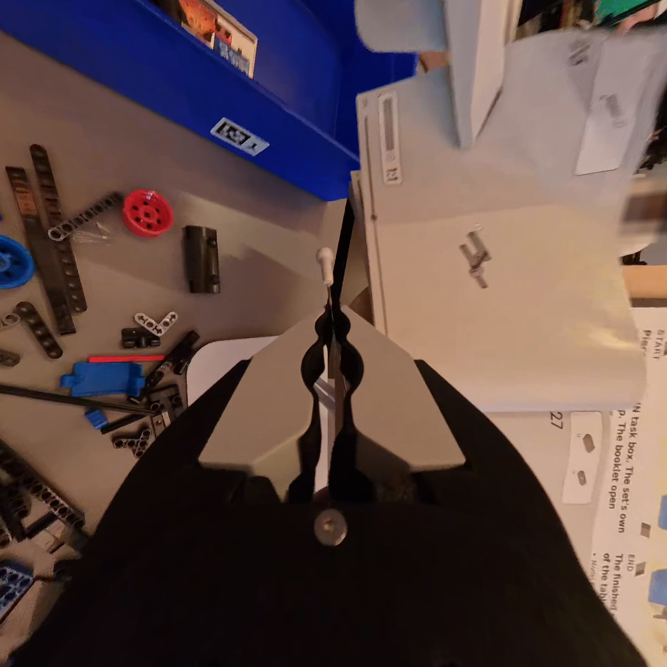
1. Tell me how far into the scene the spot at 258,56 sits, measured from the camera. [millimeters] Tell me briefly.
It's roughly 269 mm from the lens.
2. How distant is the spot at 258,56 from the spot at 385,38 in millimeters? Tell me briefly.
Approximately 224 mm.
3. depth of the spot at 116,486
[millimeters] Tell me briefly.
221 mm or so.
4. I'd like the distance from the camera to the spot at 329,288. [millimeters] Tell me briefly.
Roughly 153 mm.
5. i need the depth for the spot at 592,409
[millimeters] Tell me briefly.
That's 139 mm.
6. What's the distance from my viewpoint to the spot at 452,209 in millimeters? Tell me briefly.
I'd estimate 144 mm.
